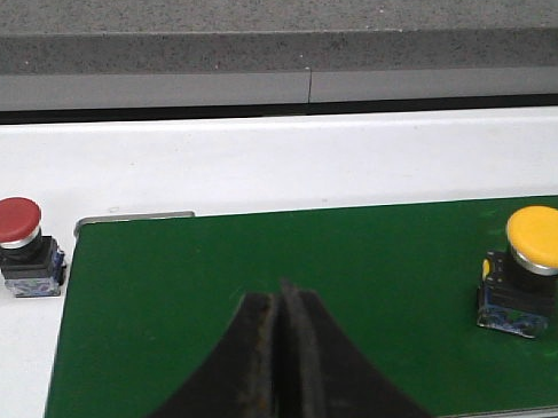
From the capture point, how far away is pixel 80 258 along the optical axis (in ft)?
1.173

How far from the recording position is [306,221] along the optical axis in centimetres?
38.2

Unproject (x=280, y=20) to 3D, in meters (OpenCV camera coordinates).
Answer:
(0.001, -0.170, 0.503)

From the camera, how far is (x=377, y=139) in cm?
54.4

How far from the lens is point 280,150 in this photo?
530mm

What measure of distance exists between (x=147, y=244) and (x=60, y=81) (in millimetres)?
238

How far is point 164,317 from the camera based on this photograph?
0.331 metres

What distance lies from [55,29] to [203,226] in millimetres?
241

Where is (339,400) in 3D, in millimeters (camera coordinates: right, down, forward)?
(8, 25, 76)

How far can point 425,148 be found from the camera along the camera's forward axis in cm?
53.5

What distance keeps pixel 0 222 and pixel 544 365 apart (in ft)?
1.119

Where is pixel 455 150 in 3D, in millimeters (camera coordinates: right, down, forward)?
(167, -55, 535)

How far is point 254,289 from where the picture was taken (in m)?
0.347

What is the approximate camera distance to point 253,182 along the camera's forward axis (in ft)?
1.645

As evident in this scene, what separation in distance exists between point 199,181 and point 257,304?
396 millimetres

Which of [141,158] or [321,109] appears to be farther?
[321,109]

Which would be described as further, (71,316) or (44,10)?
(44,10)

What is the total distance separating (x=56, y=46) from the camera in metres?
0.485

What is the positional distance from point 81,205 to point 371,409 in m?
0.443

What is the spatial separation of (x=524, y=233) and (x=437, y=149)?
235 mm

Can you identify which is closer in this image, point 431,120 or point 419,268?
point 419,268

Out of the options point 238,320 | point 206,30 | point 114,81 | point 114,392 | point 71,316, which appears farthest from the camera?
point 114,81

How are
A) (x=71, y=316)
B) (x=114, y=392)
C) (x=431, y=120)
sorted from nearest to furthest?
(x=114, y=392) < (x=71, y=316) < (x=431, y=120)
